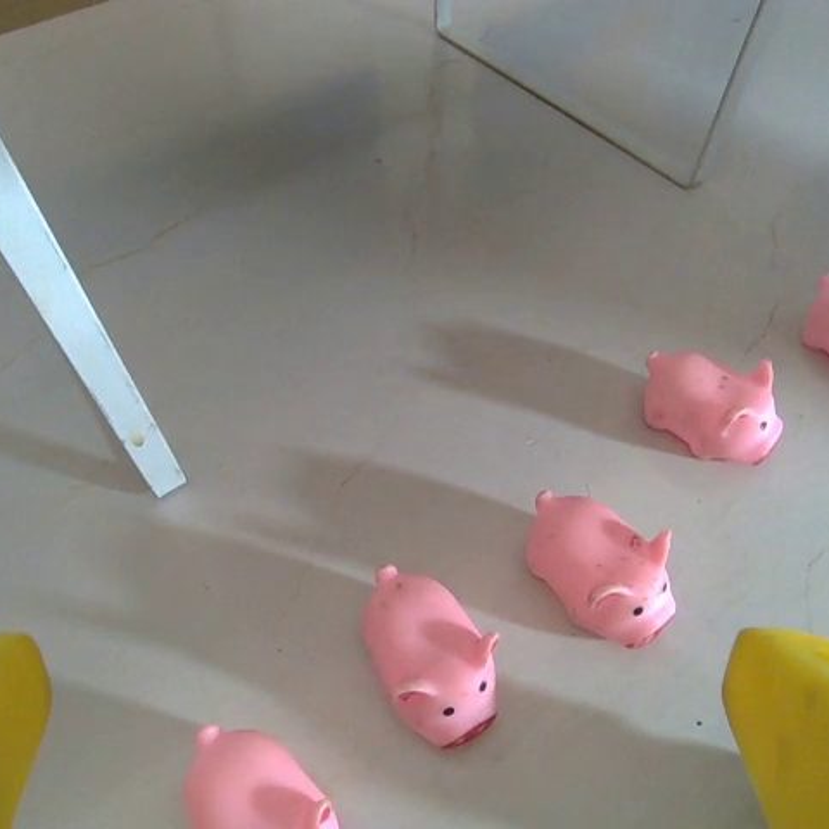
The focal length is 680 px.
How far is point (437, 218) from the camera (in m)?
0.321
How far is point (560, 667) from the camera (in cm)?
19.9
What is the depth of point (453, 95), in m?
0.384
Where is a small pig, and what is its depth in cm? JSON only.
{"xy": [434, 660], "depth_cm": 17.7}
